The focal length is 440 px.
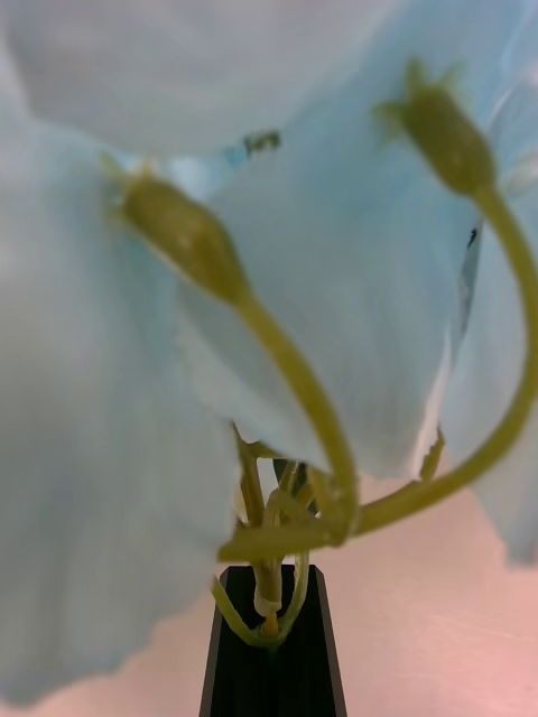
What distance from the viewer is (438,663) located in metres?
0.151

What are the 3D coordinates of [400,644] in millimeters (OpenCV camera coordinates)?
(49, 101, 154)

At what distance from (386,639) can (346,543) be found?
0.035m

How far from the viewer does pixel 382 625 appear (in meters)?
0.156

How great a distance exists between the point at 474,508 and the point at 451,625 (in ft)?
0.136

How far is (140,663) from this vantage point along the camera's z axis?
178mm

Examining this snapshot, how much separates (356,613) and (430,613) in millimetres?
26

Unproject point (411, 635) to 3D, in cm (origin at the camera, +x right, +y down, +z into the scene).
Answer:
(5.2, 9.7, 15.4)

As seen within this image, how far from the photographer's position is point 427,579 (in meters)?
0.154

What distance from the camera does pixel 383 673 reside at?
0.155 meters

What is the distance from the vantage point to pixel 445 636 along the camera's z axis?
15.1 cm

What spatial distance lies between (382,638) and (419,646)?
0.041ft

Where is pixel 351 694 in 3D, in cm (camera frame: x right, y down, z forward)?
(3.2, 12.1, 15.7)

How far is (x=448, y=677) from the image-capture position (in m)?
0.150

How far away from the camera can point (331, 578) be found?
0.162 m

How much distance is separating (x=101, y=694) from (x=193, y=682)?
4.2 cm

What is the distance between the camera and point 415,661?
153 millimetres
